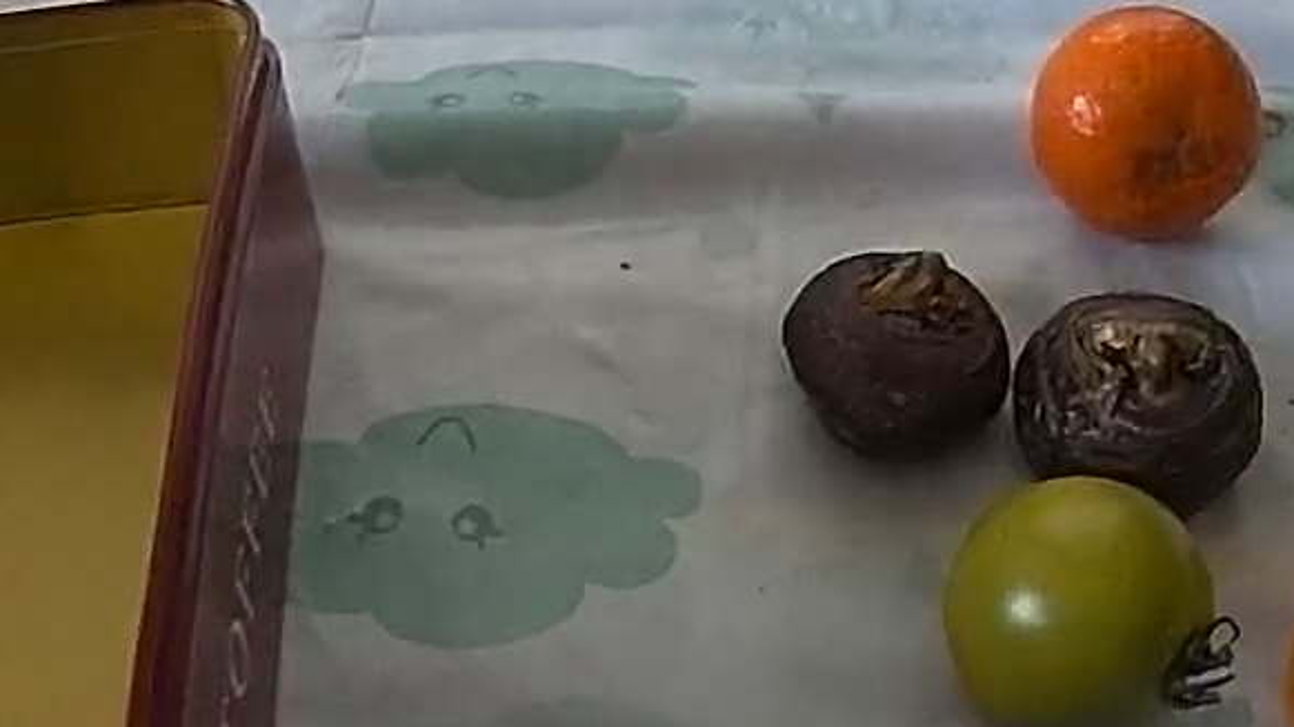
- What's the minimum gripper opening that fits around the green tomato located at (x=1072, y=592) (inches)? Just the number.
= 1.4
- Tell me the distance between the tangerine located at (x=1148, y=118) and the green tomato located at (x=1072, y=592). Answer in inches. Just the number.
= 3.9
- Distance of the green tomato located at (x=1072, y=592) from the lens (inches)? Just the number.
= 6.5
